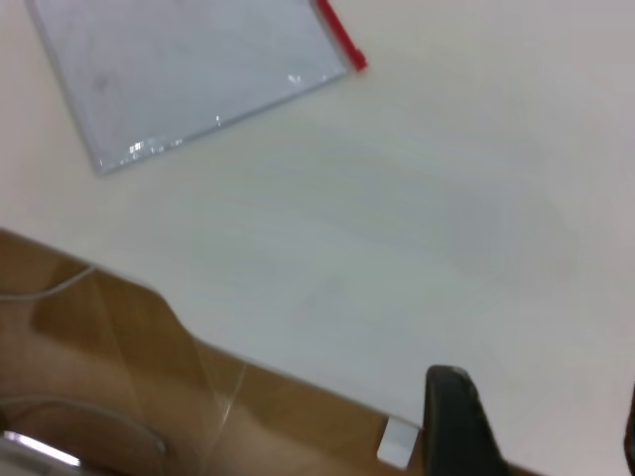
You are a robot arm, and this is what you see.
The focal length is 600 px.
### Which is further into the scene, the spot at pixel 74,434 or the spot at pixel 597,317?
The spot at pixel 74,434.

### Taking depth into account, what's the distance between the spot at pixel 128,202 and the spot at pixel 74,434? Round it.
0.85 metres.

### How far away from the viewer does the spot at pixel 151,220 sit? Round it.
0.47 metres.

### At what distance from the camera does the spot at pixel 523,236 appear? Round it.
0.48 metres.

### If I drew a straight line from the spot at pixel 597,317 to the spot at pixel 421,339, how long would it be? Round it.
0.14 metres.

